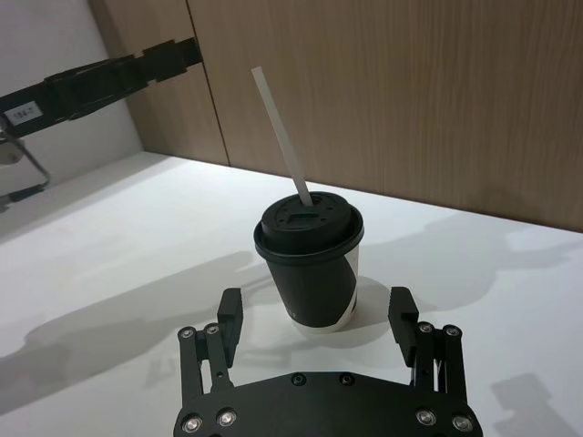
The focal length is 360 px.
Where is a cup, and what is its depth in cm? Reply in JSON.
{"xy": [306, 243], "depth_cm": 26.0}
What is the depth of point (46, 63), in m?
0.75
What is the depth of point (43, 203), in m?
0.73
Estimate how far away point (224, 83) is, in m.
0.62
